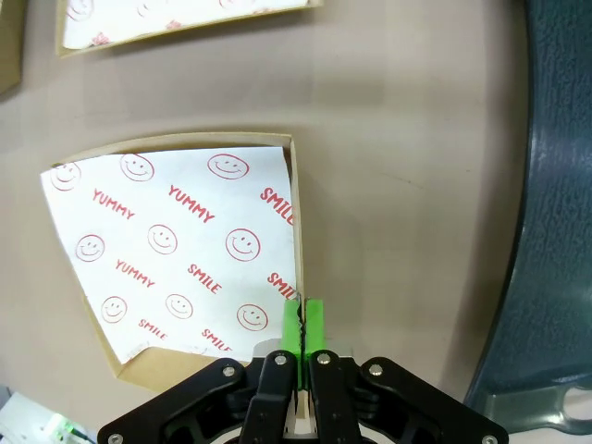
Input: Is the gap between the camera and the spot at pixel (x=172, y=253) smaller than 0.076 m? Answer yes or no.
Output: No
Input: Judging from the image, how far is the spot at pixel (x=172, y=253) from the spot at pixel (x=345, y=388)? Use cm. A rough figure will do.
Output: Estimated: 11 cm.
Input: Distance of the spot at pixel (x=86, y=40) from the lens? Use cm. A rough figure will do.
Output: Maybe 12 cm.
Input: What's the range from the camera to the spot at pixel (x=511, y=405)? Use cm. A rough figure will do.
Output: Around 17 cm.
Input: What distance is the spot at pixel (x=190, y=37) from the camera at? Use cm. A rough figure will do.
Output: Roughly 14 cm.
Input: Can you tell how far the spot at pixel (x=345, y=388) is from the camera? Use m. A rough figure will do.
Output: Looks like 0.09 m.
